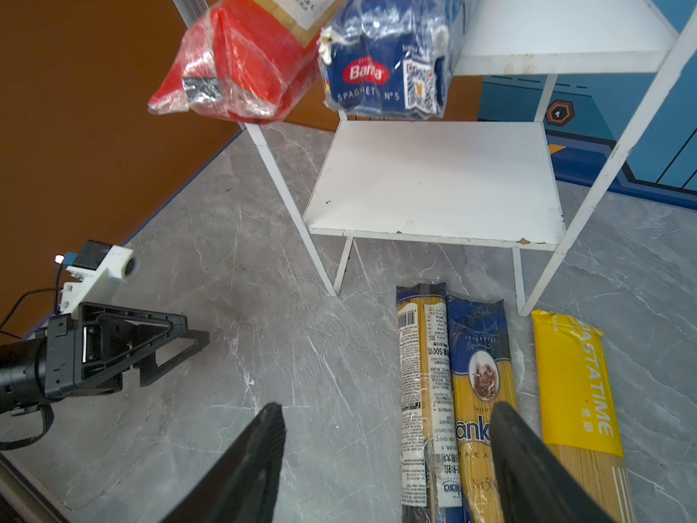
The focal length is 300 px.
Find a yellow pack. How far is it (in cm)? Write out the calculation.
Location: (577, 407)
Edges: (540, 387), (608, 381)
Size in pixels = sqrt((608 - 540)^2 + (387 - 381)^2) = 68 px
Physical size: about 7.8 cm
Depth = focal length * physical size / size in pixels = 300 * 7.8 / 68 = 34.4 cm
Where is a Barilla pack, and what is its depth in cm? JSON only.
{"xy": [394, 36], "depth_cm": 13.1}
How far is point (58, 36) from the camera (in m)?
0.49
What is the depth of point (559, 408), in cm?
34.5
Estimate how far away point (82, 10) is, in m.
0.51
